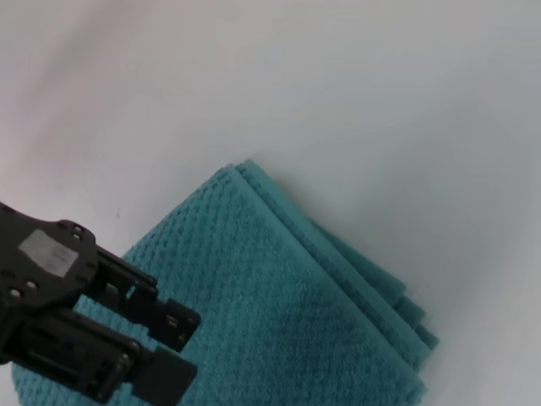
Prompt: i need the depth for the spot at <292, 58>
(1) 345 millimetres (2) 607 millimetres
Response: (1) 345 millimetres

Prompt: i need the depth for the spot at <225, 339>
(1) 151 millimetres (2) 302 millimetres
Response: (2) 302 millimetres

Prompt: i need the depth for the spot at <399, 190>
(1) 142 millimetres (2) 214 millimetres (3) 94 millimetres (4) 323 millimetres
Response: (4) 323 millimetres

Prompt: i need the depth for the spot at <227, 26>
(1) 757 millimetres (2) 352 millimetres
Response: (2) 352 millimetres

Prompt: i need the depth for the spot at <210, 359>
(1) 185 millimetres (2) 300 millimetres
Response: (2) 300 millimetres

Prompt: i need the depth for the spot at <341, 151>
(1) 77 millimetres (2) 125 millimetres (3) 204 millimetres (4) 332 millimetres
Response: (4) 332 millimetres

